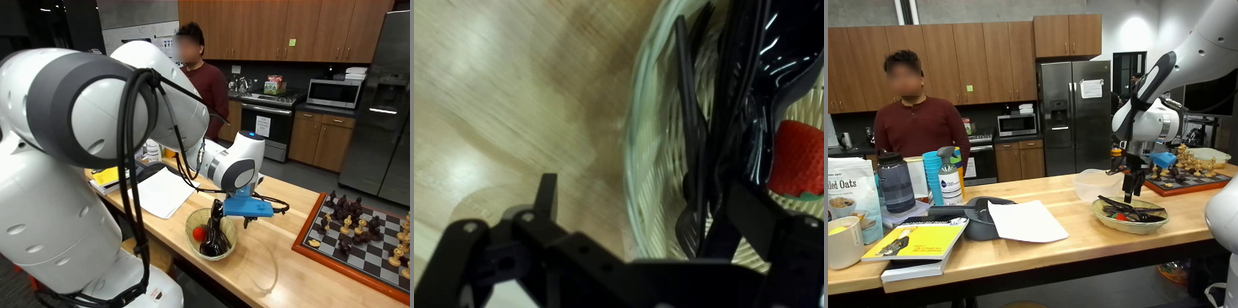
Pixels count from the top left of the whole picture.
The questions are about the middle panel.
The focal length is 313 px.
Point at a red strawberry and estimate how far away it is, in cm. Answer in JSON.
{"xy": [809, 159], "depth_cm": 17.5}
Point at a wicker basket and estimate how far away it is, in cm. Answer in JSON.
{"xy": [631, 171], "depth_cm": 16.8}
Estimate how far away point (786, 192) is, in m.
0.187
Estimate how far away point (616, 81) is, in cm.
18.9
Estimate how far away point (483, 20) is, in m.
0.166
